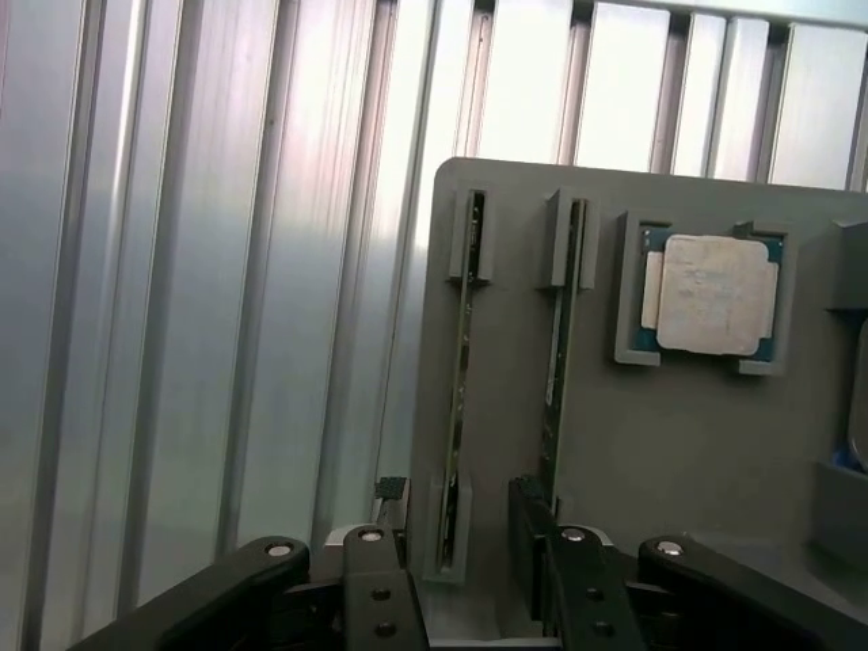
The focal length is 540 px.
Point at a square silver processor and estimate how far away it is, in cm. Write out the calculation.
Pixel: (709, 293)
Opposite edges: (711, 355), (721, 236)
Apparent size = √((721 − 711)² + (355 − 236)²) = 119 px
Actual size ≈ 4.4 cm
Distance from the camera = focal length × actual size / apparent size = 540 × 4.4 / 119 = 20.0 cm
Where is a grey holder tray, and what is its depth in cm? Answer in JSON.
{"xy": [651, 448], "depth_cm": 21.0}
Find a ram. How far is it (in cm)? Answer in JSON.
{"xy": [461, 354], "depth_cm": 19.7}
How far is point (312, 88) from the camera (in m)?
0.221
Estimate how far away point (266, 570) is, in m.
0.093
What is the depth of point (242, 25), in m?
0.221
